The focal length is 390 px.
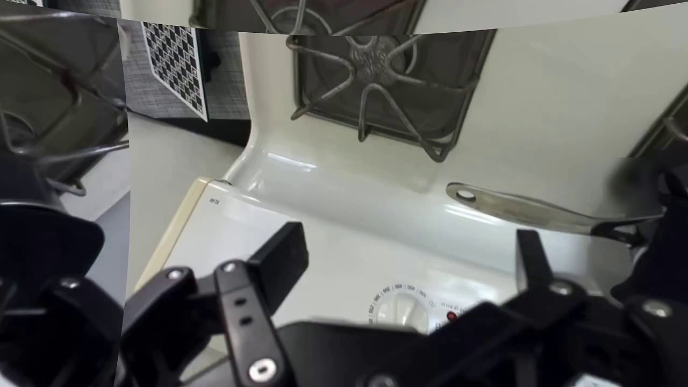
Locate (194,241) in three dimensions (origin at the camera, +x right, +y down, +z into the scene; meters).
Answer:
(-0.154, 0.047, 0.398)

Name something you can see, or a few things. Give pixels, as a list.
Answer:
- dial (402, 310)

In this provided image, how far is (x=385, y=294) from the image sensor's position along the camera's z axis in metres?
0.405

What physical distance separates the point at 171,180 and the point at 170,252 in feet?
0.469

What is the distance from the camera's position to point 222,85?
1.556 ft

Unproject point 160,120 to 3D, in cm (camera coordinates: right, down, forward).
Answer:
(-25.0, -10.0, 52.8)

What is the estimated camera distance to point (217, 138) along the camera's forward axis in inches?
21.10

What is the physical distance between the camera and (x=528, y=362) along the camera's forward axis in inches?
3.34

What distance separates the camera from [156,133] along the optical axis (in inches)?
20.68

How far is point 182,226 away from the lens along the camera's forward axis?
0.404 metres

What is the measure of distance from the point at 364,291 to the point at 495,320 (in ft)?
1.063

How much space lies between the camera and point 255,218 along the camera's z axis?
41.4cm

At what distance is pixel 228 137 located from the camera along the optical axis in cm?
52.8
